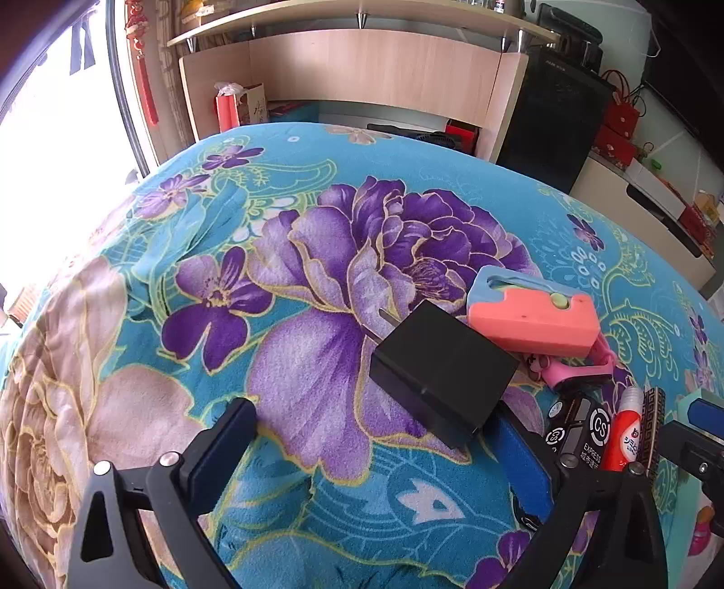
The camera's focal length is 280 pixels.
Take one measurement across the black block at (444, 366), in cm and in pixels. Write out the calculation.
Real span ≈ 4.4 cm
Edge pixels: (409, 413), (473, 329)
Span in the image = sqrt((473 - 409)^2 + (413 - 329)^2) = 106 px
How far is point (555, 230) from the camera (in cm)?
19.3
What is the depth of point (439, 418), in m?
0.097
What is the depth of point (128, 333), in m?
0.116
